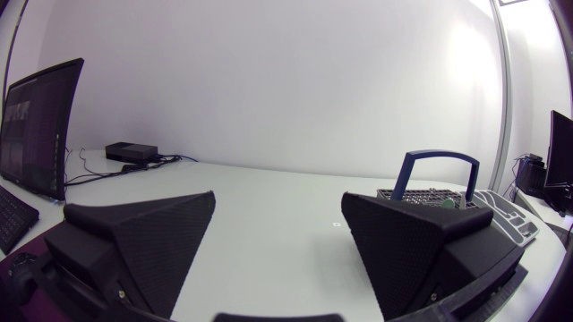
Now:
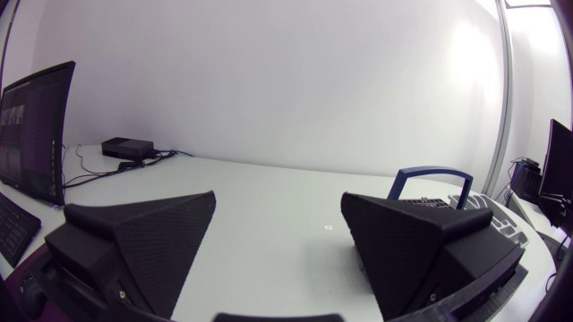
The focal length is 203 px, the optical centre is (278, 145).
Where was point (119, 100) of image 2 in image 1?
[123, 105]
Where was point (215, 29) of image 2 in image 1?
[219, 35]
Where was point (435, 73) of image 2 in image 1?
[434, 75]
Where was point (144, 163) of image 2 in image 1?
[148, 166]
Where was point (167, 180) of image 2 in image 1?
[171, 182]
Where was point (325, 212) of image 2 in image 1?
[330, 211]
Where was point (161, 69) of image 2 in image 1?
[166, 74]
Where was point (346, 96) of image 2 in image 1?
[348, 99]
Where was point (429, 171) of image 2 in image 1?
[436, 153]
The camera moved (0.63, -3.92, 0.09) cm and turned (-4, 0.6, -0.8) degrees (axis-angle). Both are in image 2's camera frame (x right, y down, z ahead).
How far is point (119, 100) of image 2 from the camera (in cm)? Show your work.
Same point in image 1: (123, 105)
Lens distortion: too large to triangulate
Estimated depth ≈ 73.8 cm
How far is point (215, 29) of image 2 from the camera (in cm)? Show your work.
Same point in image 1: (219, 35)
Lens distortion: too large to triangulate
Estimated depth ≈ 66.7 cm
